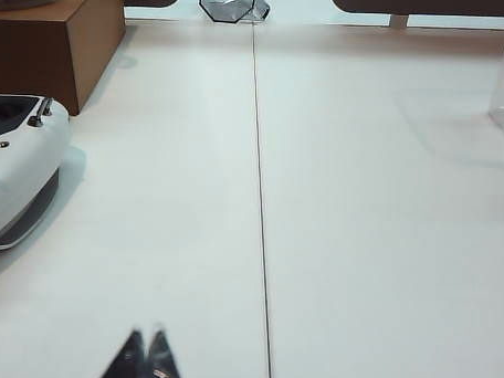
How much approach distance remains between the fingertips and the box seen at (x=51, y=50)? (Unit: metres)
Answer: 0.270 m
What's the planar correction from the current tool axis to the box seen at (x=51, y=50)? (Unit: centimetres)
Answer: Left by 12.0 cm and up by 5.6 cm
